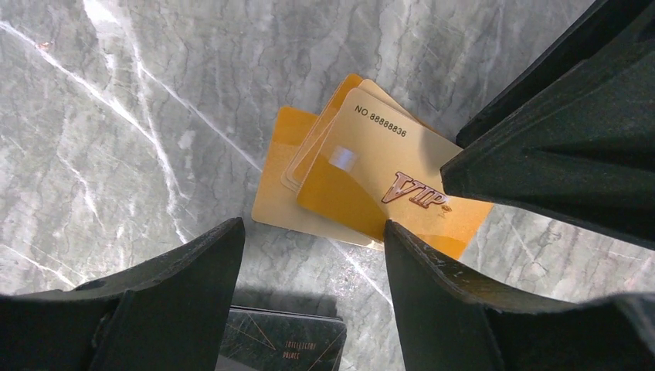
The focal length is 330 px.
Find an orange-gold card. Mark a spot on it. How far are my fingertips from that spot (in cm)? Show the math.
Where the fingertips would meet: pixel (312, 226), depth: about 14.9 cm
Orange-gold card: pixel (371, 183), depth: about 14.7 cm
Forward = object depth - fingertip depth = 14.7 - 14.9 = -0.2 cm
Right of the fingertips: about 2.6 cm
Down from the fingertips: about -1.9 cm
Total distance = sqrt(forward^2 + right^2 + down^2) = sqrt((-0.2)^2 + 2.6^2 + (-1.9)^2) = 3.2 cm
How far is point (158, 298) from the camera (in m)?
0.075
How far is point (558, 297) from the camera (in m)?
0.192
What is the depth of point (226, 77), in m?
0.138
